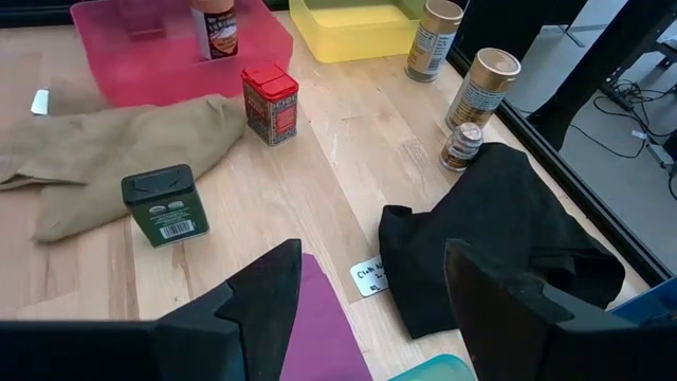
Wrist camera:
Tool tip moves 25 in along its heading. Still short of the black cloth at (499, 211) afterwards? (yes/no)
no
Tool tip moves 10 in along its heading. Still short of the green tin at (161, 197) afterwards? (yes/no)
no
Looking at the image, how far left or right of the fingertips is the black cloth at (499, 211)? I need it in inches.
right by 6.7
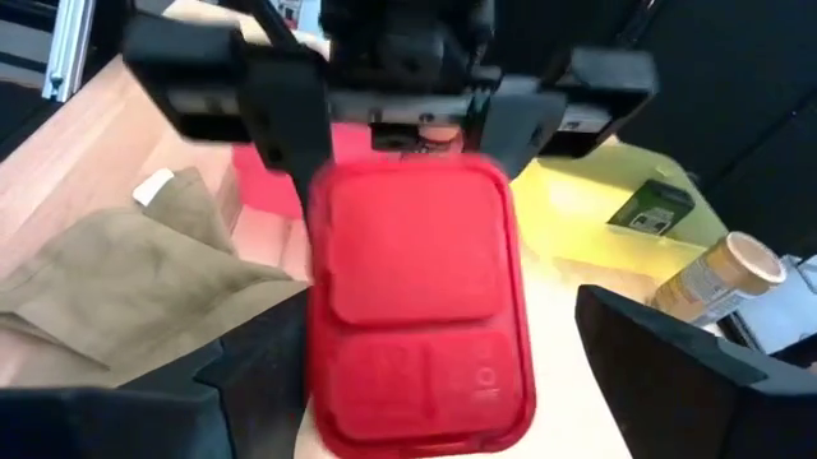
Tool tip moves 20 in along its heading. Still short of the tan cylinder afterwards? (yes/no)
no
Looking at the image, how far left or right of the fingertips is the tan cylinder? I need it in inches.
right by 11.4
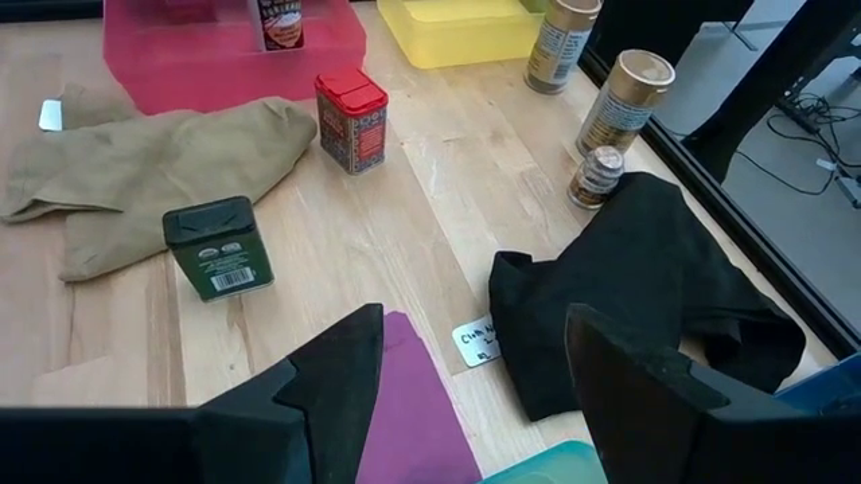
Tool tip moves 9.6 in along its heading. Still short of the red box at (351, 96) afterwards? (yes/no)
yes
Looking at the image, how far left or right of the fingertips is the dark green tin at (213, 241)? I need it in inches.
left by 6.4
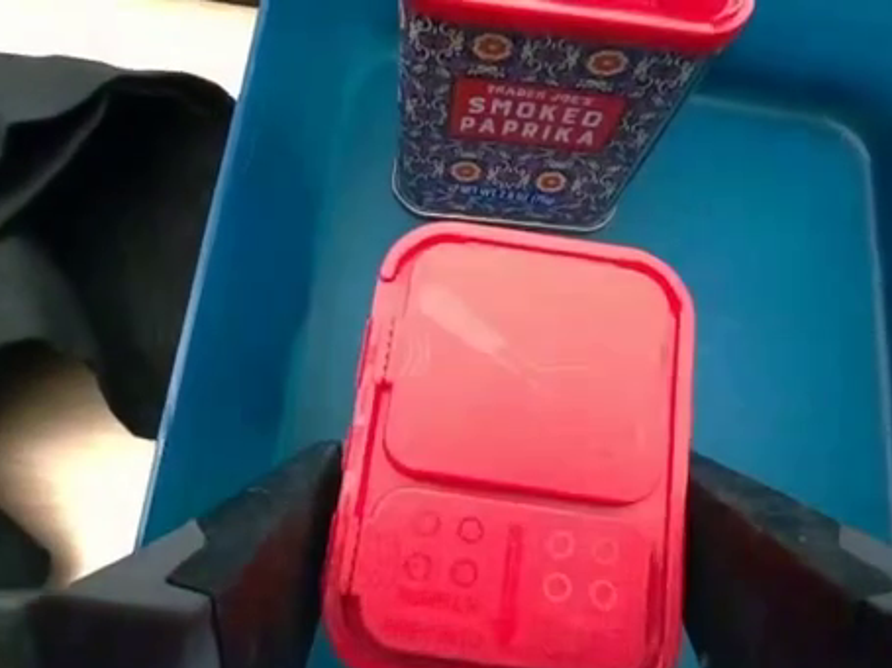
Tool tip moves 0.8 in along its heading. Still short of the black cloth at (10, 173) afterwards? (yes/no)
yes
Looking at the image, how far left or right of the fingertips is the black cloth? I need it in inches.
left by 4.2
